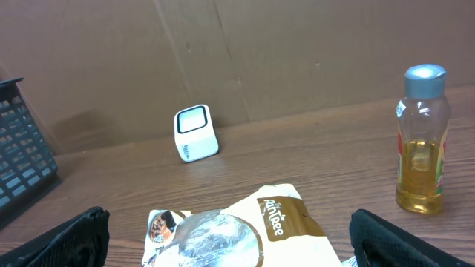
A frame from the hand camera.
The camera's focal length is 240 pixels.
What left-right and up-down translation of the end effector aligns it with the packet at x=263, y=233, leaving depth alone?
Answer:
Right 0.031 m; down 0.148 m
Which way should the end effector shift to line up with the small bottle at x=423, y=110, left or right?
Answer:
Right
How far past the fingertips, in the pointing direction, is the packet at x=263, y=233?
Answer:
0.130 m
